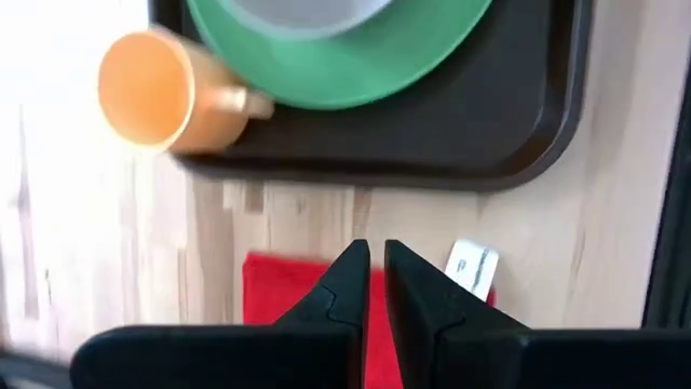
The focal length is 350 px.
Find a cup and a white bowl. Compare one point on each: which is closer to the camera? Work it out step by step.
Cup: pixel (154, 66), depth ≈ 27.0 cm
White bowl: pixel (288, 19), depth ≈ 22.6 cm
Compare the depths: 22.6 < 27.0
Answer: white bowl
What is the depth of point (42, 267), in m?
0.420
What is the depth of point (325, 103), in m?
0.264
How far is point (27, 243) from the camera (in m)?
0.420
